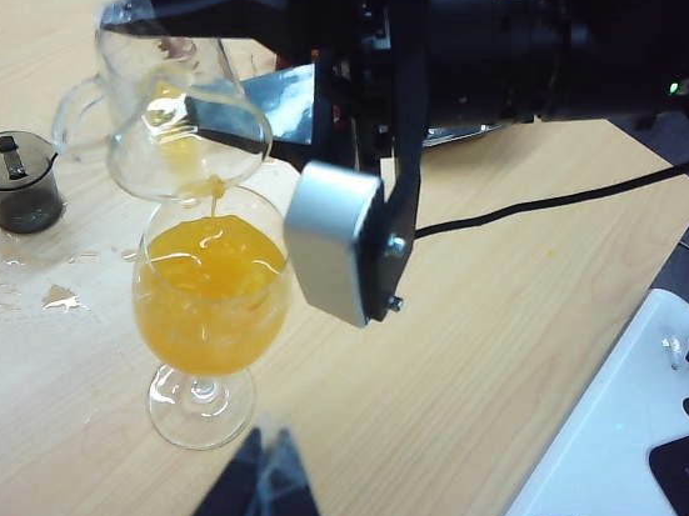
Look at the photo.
1. Give the depth of the orange juice relative to the camera. No need to be exact. Answer in a sentence.
From the lens, the orange juice is about 27 cm away.
2. What would you say the width of the orange juice is? No need to be exact. Answer in a sentence.
A gripper closing on the orange juice needs an opening of about 7 cm.
3. How far away does the emptied measuring cup at pixel (x=9, y=164) sit from the point where this was shot? No need to be exact. Answer in a sentence.
Judging by eye, the emptied measuring cup at pixel (x=9, y=164) is 45 cm from the camera.
4. how far is the orange juice at pixel (x=213, y=289) from the emptied measuring cup at pixel (x=9, y=164) in real life
No need to be exact. Answer in a sentence.
Taking depth into account, the emptied measuring cup at pixel (x=9, y=164) and the orange juice at pixel (x=213, y=289) are 28 cm apart.
